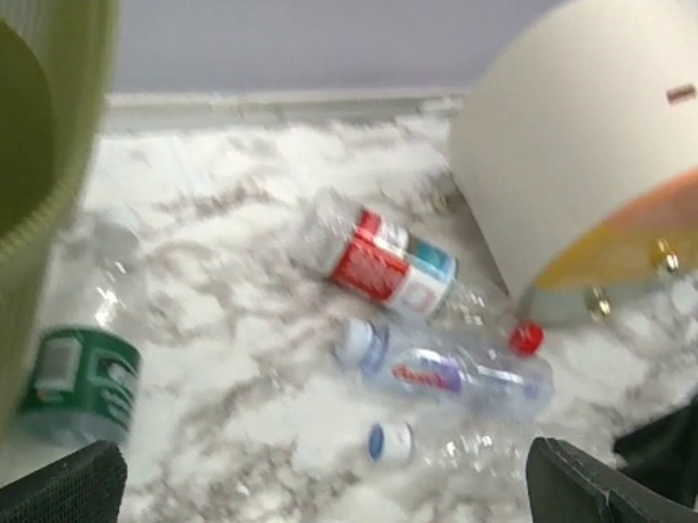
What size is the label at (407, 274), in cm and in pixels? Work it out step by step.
Real size ~ 8.7 cm
Endpoints: (348, 245), (446, 294)
Apparent size = sqrt((446 - 348)**2 + (294 - 245)**2) = 110 px
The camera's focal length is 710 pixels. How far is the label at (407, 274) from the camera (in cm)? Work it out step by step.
Depth = focal length * real size / apparent size = 710 * 8.7 / 110 = 56.2 cm
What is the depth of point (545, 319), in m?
0.640
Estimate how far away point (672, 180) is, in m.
0.465
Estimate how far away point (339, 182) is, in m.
0.647
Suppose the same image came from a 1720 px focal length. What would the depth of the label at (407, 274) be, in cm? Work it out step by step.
Depth = focal length * real size / apparent size = 1720 * 8.7 / 110 = 136.0 cm
